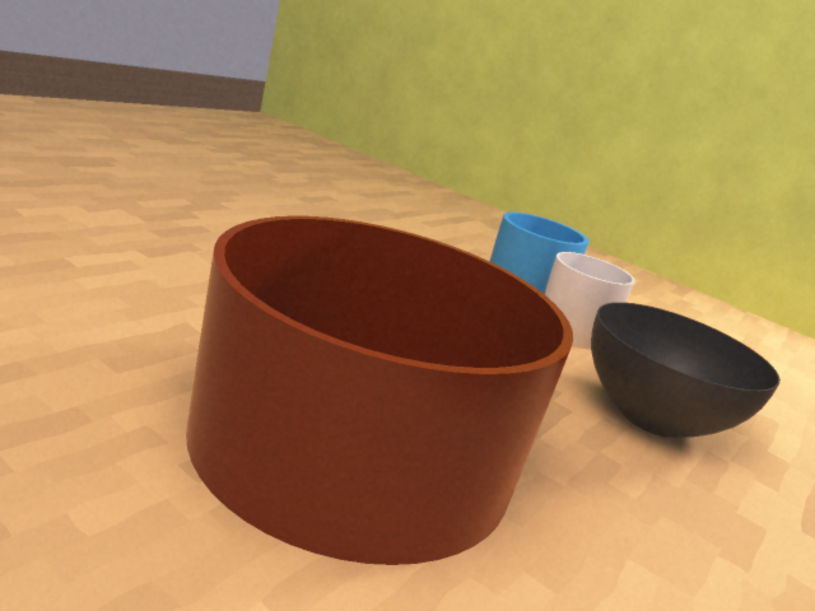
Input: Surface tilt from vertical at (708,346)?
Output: about 11 degrees
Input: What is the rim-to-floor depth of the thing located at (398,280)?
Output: about 8.4 cm
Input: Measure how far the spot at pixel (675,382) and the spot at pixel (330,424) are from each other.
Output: about 22.1 cm
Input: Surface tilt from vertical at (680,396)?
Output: about 12 degrees
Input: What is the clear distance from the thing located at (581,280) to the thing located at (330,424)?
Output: about 15.8 cm
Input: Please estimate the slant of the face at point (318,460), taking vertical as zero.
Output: about 1 degree
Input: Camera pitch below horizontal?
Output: about 22 degrees
